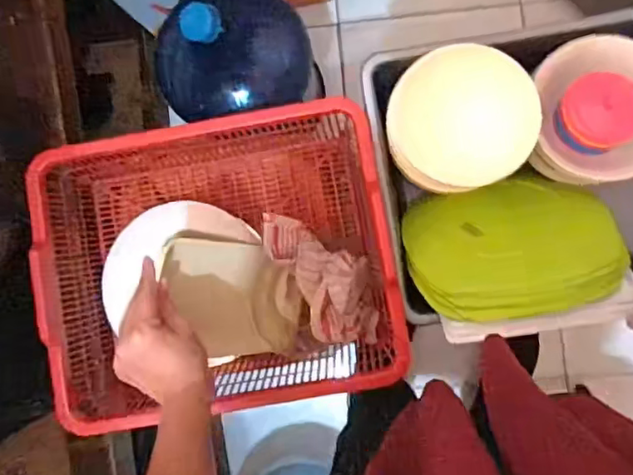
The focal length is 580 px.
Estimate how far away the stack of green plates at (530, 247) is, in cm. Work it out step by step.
Opposite edges: (407, 275), (618, 226)
Real size ≈ 23.5 cm
Apparent size = √((618 − 407)² + (275 − 226)²) = 217 px
Distance from the camera = focal length × real size ÷ apparent size = 580 × 23.5 ÷ 217 = 62.8 cm
